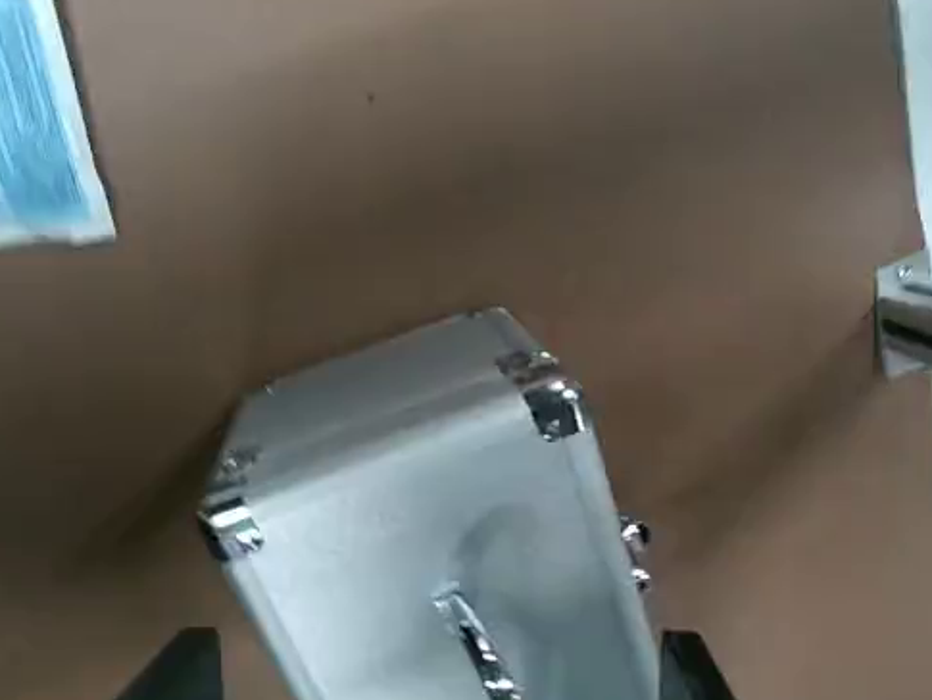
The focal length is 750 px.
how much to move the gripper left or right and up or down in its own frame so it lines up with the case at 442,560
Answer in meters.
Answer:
Shift 0.011 m to the left and 0.032 m down.
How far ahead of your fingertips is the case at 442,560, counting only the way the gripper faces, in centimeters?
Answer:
It's 14.1 cm.
